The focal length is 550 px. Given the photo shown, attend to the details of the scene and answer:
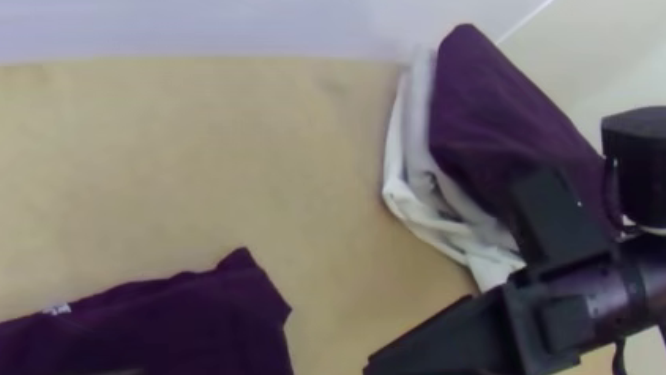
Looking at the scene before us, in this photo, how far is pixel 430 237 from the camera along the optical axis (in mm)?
525

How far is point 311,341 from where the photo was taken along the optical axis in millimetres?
389

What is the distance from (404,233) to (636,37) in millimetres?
1353

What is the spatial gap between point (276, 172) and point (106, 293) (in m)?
0.189

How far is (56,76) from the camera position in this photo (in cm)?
37.2

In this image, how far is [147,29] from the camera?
1.873 feet

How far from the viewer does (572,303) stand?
21.7 centimetres

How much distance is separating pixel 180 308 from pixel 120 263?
5.4 cm

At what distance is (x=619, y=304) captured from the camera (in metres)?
0.260

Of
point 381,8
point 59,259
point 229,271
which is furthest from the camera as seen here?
point 381,8

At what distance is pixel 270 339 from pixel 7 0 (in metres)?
0.390

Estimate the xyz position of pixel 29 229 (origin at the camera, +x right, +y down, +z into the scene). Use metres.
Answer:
(-0.190, 0.022, 0.303)

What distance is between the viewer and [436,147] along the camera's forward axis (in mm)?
471

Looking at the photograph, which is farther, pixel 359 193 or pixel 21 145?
pixel 359 193

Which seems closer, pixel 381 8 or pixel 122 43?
pixel 122 43

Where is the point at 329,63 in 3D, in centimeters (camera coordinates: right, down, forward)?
(-0.4, -13.6, 58.6)

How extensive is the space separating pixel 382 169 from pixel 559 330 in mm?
344

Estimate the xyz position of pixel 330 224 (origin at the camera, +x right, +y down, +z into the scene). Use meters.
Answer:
(-0.002, 0.031, 0.461)

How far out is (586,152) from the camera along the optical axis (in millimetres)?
561

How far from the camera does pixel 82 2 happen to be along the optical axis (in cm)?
48.3

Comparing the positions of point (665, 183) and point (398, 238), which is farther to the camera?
point (398, 238)

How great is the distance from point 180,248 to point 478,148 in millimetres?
261

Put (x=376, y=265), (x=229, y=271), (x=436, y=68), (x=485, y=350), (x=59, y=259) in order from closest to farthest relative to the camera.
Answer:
(x=485, y=350), (x=59, y=259), (x=229, y=271), (x=376, y=265), (x=436, y=68)
